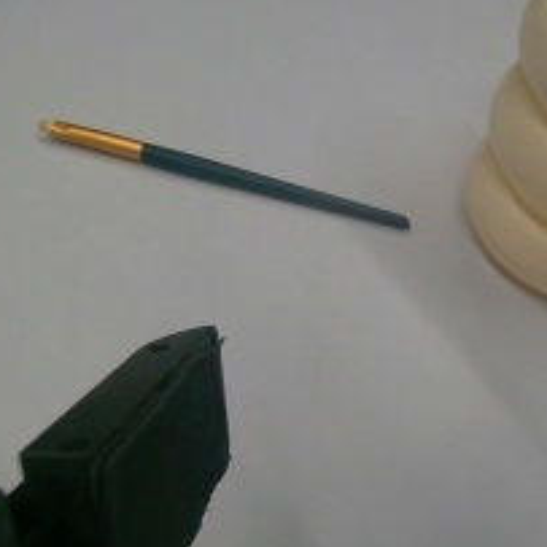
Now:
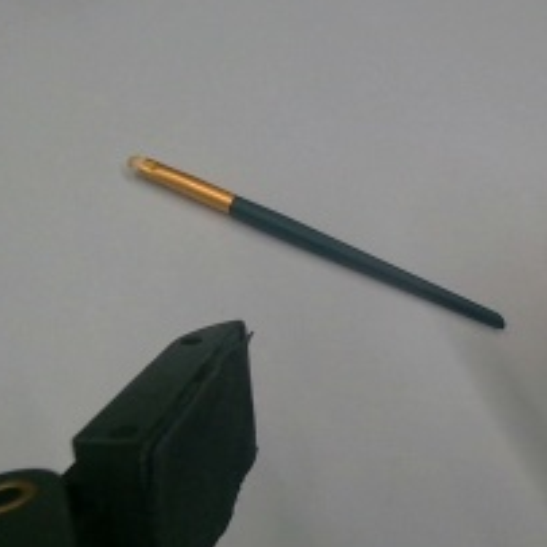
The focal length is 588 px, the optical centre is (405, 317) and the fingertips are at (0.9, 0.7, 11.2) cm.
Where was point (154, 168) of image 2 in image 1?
[66, 128]
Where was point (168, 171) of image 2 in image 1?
[79, 129]
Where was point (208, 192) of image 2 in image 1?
[119, 143]
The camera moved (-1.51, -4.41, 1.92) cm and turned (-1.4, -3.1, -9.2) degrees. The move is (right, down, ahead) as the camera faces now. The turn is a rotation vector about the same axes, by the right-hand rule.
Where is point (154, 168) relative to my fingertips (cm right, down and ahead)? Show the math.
Match in image 1: (66, 128)
Lens distortion: small
Corrected for the turn = (66, 128) rotated by (1.4, 3.1, 9.2) degrees = (139, 69)
Parallax in y = 69 - 168 = -99 px
Pixels from centre = 69 - 317 = -248 px
Depth = (focal length * move down - pixels from centre * move ahead) / parallax = (588 * (-4.41) - (-248) * 1.92) / (-99) = (-2593.08 - (-476.16)) / (-99) = -2116.92 / (-99) = 21.4 cm
Right of the camera = (x - centre x) * depth / focal length = (154 - 405) * 21.4 / 588 = -9.1 cm
Down from the camera = (y - centre y) * depth / focal length = (168 - 317) * 21.4 / 588 = -5.4 cm
Offset = (right, down, depth) - fingertips = (-9.1, -5.4, 21.4) - (0.9, 0.7, 11.2) = (-10.0, -6.1, 10.2) cm
Would closing now pinch that exact spot? no
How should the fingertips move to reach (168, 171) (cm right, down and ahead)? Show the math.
Match in image 1: (79, 129)
Lens distortion: small
Corrected for the turn = (79, 129) rotated by (1.4, 3.1, 9.2) degrees = (151, 72)
Parallax in y = 72 - 171 = -99 px
Pixels from centre = 72 - 317 = -245 px
Depth = (focal length * move down - pixels from centre * move ahead) / parallax = (588 * (-4.41) - (-245) * 1.92) / (-99) = (-2593.08 - (-470.4)) / (-99) = -2122.68 / (-99) = 21.4 cm
Right of the camera = (x - centre x) * depth / focal length = (168 - 405) * 21.4 / 588 = -8.6 cm
Down from the camera = (y - centre y) * depth / focal length = (171 - 317) * 21.4 / 588 = -5.3 cm
Offset = (right, down, depth) - fingertips = (-8.6, -5.3, 21.4) - (0.9, 0.7, 11.2) = (-9.5, -6.0, 10.2) cm
Would closing now pinch that exact spot? no
